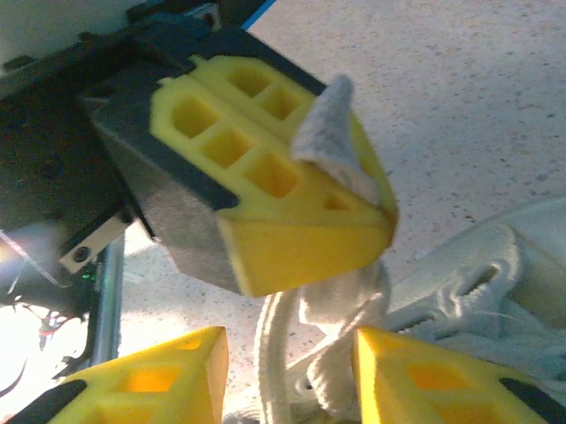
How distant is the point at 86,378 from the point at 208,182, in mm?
44 mm
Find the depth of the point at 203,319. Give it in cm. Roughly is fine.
28 cm
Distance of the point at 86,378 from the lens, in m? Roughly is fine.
0.07 m
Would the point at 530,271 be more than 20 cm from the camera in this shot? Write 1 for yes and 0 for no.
0
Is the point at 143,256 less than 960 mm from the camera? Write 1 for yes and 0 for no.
1
